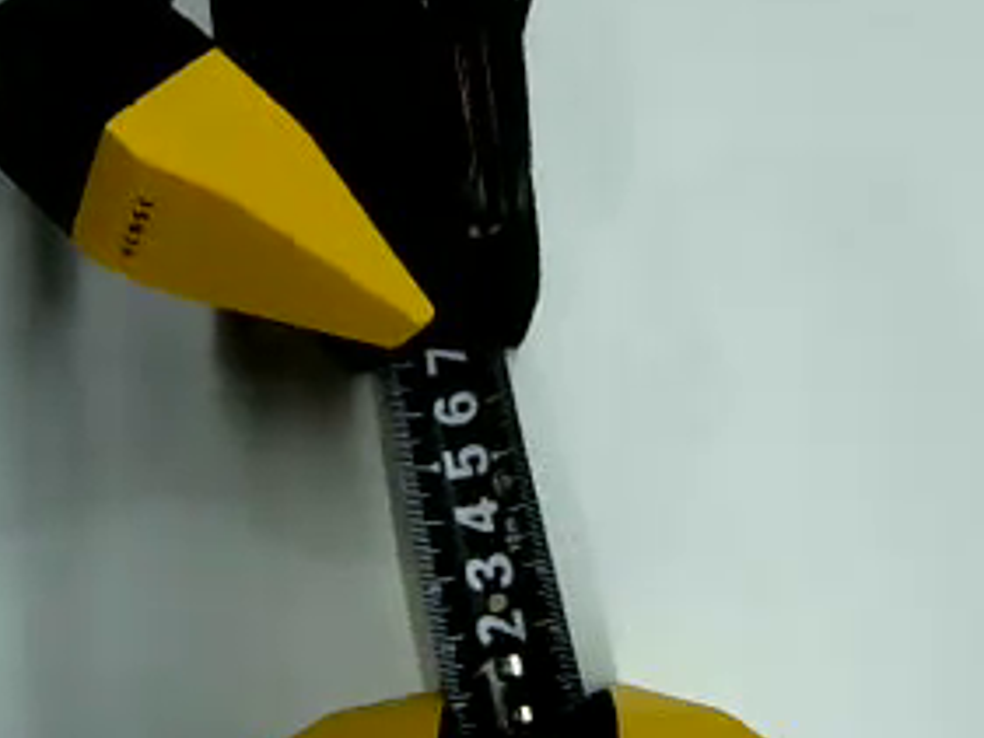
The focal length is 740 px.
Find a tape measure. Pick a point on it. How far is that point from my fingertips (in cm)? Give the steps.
Where the fingertips would meet: pixel (550, 663), depth ≈ 12.5 cm
Tape measure: pixel (467, 508), depth ≈ 11.6 cm
Ahead = object depth − fingertip depth = 11.6 − 12.5 = -0.9 cm
Right of the fingertips ≈ -1.4 cm
Down from the fingertips ≈ -3.2 cm
Total distance = √(ahead² + right² + down²) = √((-0.9)² + (-1.4)² + (-3.2)²) = 3.6 cm
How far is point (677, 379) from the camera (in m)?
0.147
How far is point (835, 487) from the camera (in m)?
0.138
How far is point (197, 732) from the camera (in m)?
0.122
